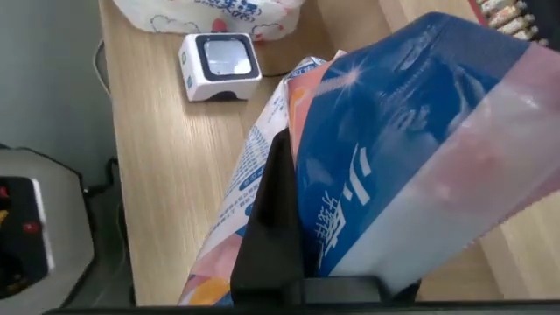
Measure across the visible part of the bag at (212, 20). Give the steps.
Physical size ≈ 28.7 cm
Edges: (129, 20), (297, 20)
Size in pixels = 297 - 129 = 168 px
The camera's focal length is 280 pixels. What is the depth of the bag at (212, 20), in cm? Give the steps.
Depth = focal length × physical size / size in pixels = 280 × 28.7 / 168 = 47.8 cm
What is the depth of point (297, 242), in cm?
7.2
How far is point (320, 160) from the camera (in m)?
0.072
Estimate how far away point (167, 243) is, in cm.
37.9
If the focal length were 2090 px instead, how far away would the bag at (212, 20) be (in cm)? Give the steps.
Depth = focal length × physical size / size in pixels = 2090 × 28.7 / 168 = 357.0 cm
